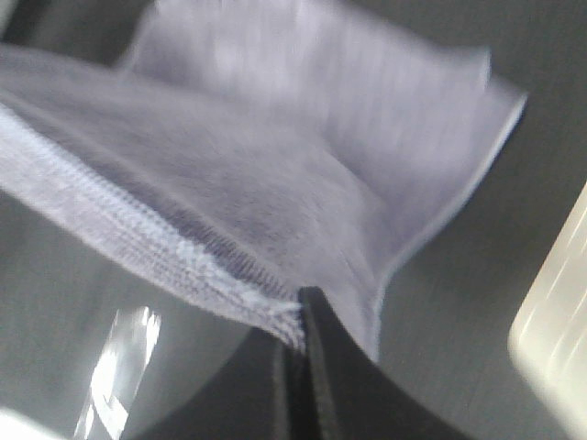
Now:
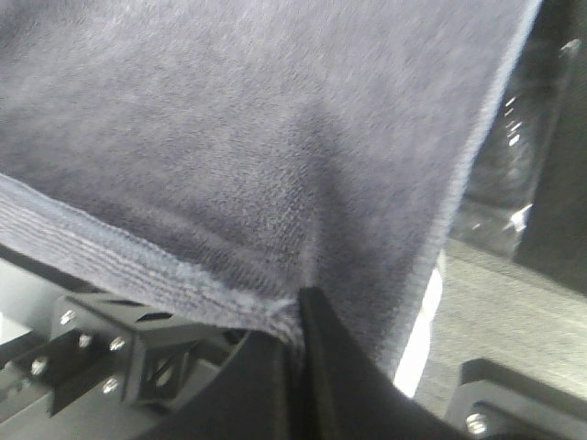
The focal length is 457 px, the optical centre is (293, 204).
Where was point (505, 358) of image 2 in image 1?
out of view
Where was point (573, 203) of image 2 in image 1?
out of view
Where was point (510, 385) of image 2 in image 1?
out of view
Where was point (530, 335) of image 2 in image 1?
out of view
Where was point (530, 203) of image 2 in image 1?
out of view
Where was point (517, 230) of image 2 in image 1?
out of view
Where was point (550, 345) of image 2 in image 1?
out of view
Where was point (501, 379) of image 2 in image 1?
out of view
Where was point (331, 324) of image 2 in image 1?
on the gripper
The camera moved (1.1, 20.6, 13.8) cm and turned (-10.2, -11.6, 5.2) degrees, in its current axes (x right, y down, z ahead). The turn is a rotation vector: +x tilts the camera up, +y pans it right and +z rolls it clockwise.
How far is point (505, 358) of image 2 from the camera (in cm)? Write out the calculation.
In image 1: out of view, so can't triangulate
Depth ≈ 116.0 cm
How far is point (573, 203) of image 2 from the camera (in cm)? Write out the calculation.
In image 1: out of view, so can't triangulate
Depth ≈ 25.8 cm
